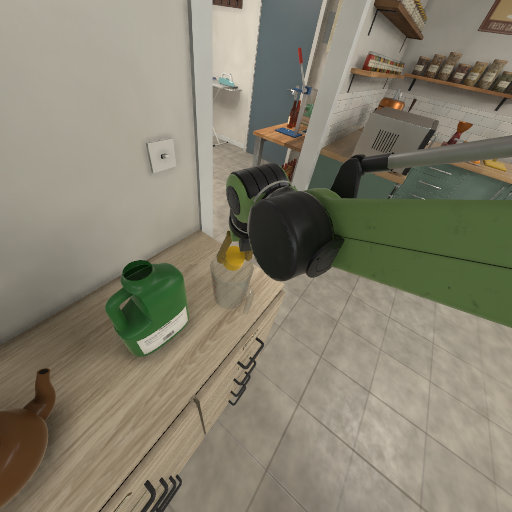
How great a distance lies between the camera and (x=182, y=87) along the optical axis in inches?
21.68

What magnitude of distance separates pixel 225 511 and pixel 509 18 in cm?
387.4

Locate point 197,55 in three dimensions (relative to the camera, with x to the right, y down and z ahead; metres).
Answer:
(-0.145, -0.498, 0.529)

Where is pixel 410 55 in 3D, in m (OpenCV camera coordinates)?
(1.580, -2.051, 2.179)

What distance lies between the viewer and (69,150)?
0.43 m

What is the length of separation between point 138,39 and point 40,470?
83.7cm

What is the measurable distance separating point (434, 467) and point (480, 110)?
3007 mm

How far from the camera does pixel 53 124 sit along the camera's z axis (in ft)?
1.29

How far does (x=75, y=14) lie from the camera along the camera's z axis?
350 millimetres

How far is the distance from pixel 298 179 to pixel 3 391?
1826mm

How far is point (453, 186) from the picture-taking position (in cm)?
206.9

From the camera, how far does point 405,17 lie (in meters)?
1.29

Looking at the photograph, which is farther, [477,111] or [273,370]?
[477,111]

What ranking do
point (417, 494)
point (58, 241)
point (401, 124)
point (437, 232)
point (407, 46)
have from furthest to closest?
point (407, 46) > point (401, 124) > point (417, 494) > point (58, 241) > point (437, 232)

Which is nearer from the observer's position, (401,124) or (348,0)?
(348,0)

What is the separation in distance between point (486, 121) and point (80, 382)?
11.582 ft

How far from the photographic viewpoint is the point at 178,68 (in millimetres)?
520

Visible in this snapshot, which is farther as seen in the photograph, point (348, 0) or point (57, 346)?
point (348, 0)

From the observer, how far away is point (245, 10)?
9.194 feet

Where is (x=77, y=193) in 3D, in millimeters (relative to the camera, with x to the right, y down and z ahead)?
(-402, -141, 480)

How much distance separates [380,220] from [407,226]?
22 mm

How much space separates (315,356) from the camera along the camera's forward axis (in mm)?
1422

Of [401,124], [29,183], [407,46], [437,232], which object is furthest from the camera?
[407,46]
